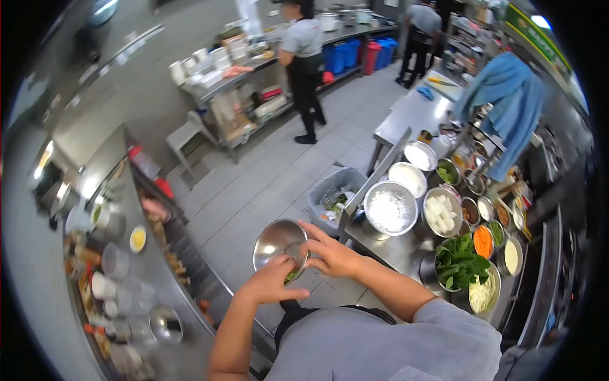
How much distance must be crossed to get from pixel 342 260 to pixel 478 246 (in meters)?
0.60

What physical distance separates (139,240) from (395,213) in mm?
1004

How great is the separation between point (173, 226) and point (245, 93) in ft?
5.06

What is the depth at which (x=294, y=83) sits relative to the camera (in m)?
1.61

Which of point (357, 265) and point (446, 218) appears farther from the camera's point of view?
point (446, 218)

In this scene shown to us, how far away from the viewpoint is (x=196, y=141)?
1976 millimetres

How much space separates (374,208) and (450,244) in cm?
27.7

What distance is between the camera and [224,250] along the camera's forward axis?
151.8 centimetres

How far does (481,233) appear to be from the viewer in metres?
0.51

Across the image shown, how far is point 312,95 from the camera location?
5.669 ft

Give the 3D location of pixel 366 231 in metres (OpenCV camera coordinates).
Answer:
(0.235, 0.137, 0.665)

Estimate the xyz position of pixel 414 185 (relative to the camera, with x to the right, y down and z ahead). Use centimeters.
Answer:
(43.4, -3.0, 65.5)

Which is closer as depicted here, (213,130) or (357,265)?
(357,265)

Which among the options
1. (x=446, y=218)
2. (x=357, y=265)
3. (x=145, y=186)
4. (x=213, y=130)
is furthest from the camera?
(x=213, y=130)

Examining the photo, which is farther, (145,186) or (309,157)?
(309,157)

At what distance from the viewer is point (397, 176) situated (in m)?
0.65

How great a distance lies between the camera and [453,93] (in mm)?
1097

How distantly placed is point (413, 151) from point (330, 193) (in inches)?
25.90

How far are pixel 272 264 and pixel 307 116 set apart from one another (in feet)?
5.46

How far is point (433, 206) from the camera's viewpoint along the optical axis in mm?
554

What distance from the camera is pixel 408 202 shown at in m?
0.56

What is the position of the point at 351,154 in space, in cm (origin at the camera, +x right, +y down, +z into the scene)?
(47.9, -37.0, 178.8)

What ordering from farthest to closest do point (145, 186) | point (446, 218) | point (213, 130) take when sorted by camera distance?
point (213, 130), point (145, 186), point (446, 218)
